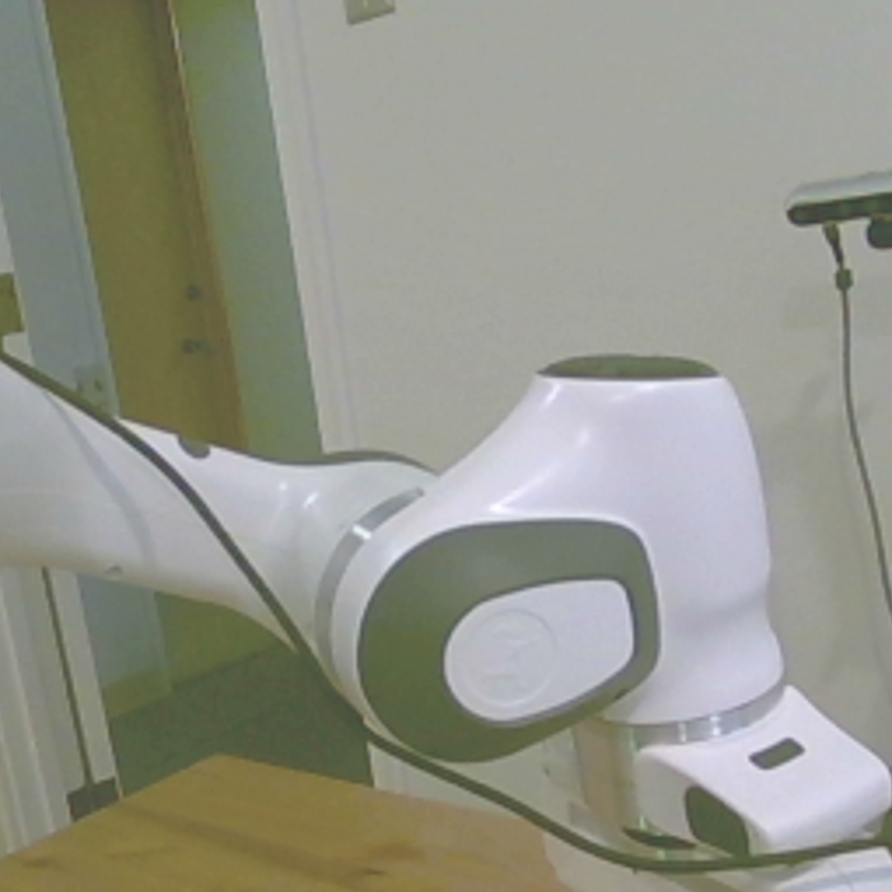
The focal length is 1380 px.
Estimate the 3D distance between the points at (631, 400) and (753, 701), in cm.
12.4
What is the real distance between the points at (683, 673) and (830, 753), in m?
0.062
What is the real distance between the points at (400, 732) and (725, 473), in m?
0.148
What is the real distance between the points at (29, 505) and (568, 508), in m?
0.190
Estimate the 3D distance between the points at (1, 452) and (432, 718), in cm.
16.4
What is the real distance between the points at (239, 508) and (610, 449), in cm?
15.5
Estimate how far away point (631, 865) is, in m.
0.594
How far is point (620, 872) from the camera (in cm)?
60.3
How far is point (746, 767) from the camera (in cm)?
50.5
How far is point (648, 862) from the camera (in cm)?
58.1
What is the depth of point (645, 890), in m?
0.589
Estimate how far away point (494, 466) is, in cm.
48.3
